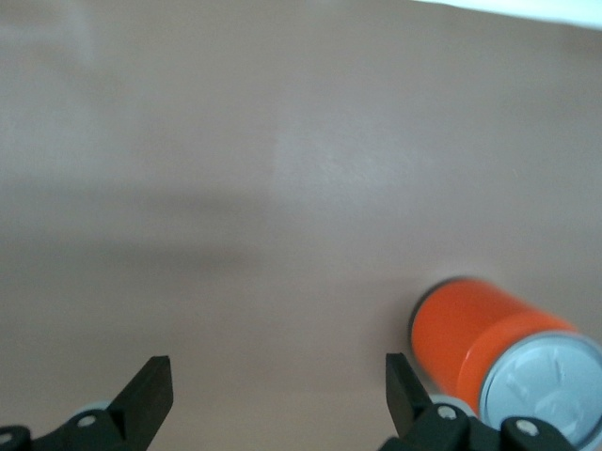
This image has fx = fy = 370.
### What forward distance along the tool axis separates the fingertips from the grey pull-tab lid @ 546,378?
A. 16.6 in B. 5.0 in C. 9.1 in
C. 9.1 in

### Which way to the grey pull-tab lid @ 546,378 from the tool tip, left or right?
A. left B. right
B. right

